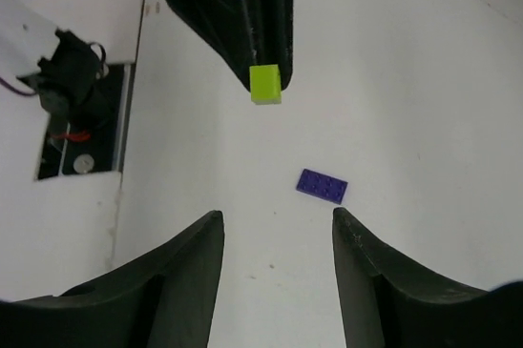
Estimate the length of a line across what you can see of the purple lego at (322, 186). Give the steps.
Physical span ≈ 6.2 cm
Endpoints: (300, 179), (343, 193)
Span in the image = √((343 - 300)² + (193 - 179)²) = 45 px
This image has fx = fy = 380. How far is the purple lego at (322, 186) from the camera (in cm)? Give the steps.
Distance = focal length × physical span / span in the image = 380 × 6.2 / 45 = 52.4 cm
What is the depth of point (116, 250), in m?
0.493
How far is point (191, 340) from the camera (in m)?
0.100
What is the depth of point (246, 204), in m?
0.511
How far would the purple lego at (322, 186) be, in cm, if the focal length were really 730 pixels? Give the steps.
Distance = focal length × physical span / span in the image = 730 × 6.2 / 45 = 100.6 cm
